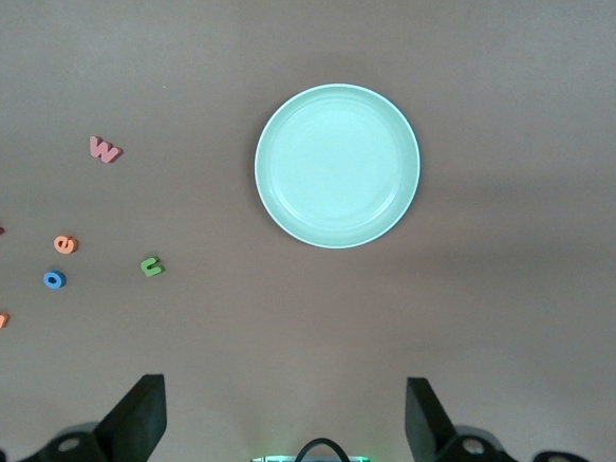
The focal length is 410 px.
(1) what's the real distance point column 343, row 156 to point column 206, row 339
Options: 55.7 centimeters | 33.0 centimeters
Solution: 33.0 centimeters
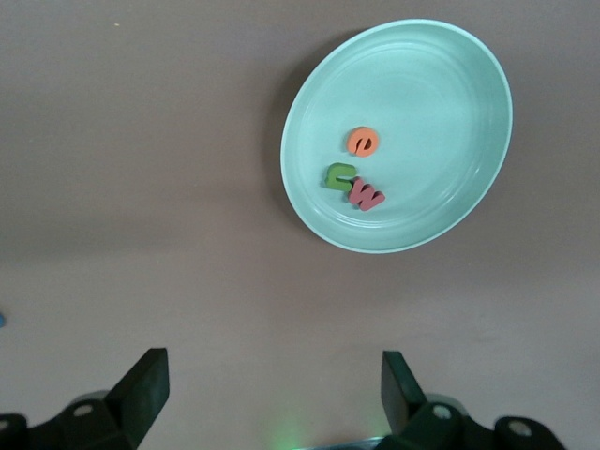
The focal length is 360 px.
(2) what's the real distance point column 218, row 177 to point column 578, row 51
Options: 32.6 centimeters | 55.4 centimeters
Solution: 32.6 centimeters
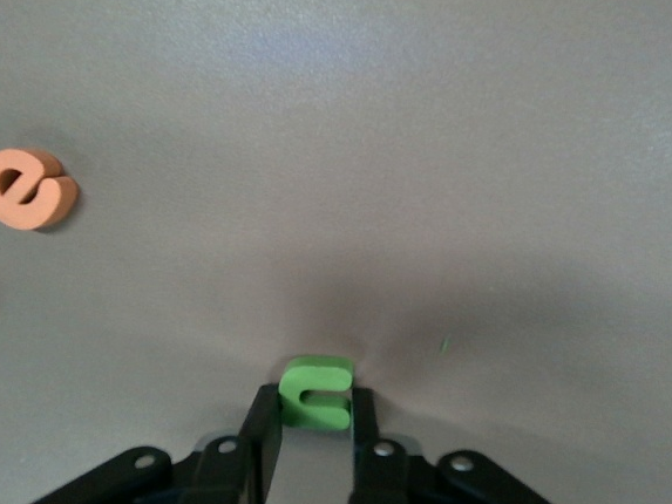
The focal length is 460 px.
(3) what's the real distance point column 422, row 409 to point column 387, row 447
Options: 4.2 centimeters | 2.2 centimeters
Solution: 4.2 centimeters
